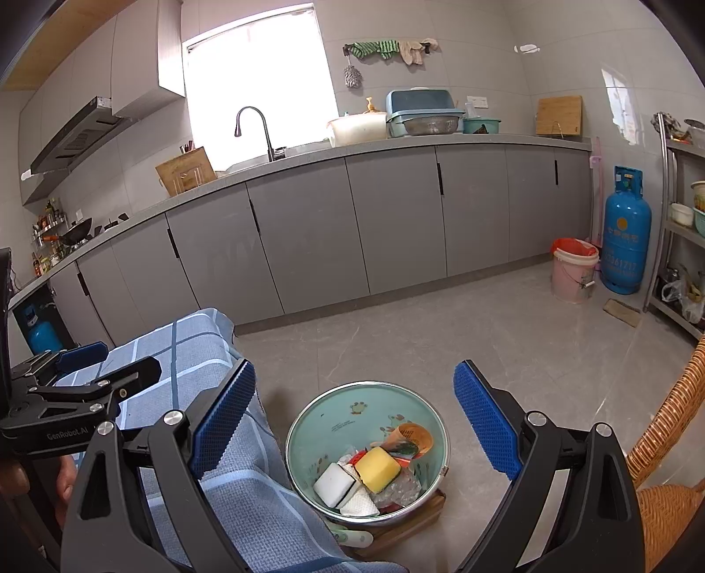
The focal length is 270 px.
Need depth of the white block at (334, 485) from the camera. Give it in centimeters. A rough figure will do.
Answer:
The white block at (334, 485) appears at a camera distance of 33 centimeters.
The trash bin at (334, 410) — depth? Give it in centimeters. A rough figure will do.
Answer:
In camera coordinates, the trash bin at (334, 410) has a depth of 41 centimeters.
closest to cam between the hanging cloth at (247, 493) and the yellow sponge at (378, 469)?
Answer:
When the hanging cloth at (247, 493) and the yellow sponge at (378, 469) are compared by distance to the camera, the closer is the hanging cloth.
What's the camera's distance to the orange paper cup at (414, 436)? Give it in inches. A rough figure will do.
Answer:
The orange paper cup at (414, 436) lies at roughly 13 inches from the camera.
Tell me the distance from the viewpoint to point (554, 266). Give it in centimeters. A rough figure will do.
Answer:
The camera sees point (554, 266) at a depth of 107 centimeters.
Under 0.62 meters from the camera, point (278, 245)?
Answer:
No
